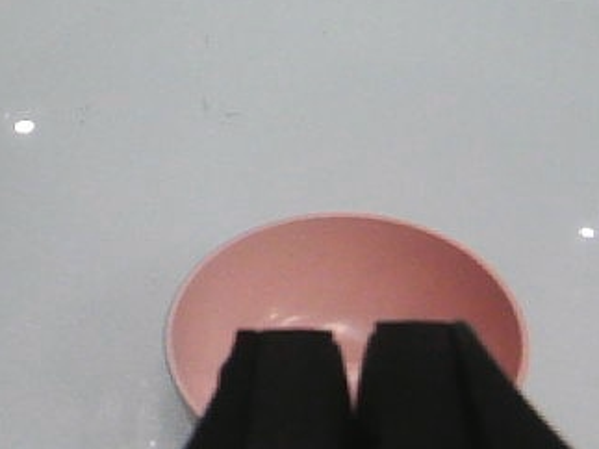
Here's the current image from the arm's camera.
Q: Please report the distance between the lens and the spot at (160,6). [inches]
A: 28.0 inches or so.
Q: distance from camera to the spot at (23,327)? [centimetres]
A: The depth is 42.9 centimetres.
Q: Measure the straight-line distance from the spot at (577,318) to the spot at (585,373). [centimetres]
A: They're about 3.6 centimetres apart.
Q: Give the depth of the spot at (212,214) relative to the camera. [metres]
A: Depth: 0.498 metres.
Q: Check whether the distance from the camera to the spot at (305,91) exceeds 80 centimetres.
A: no
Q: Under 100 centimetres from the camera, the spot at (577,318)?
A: yes
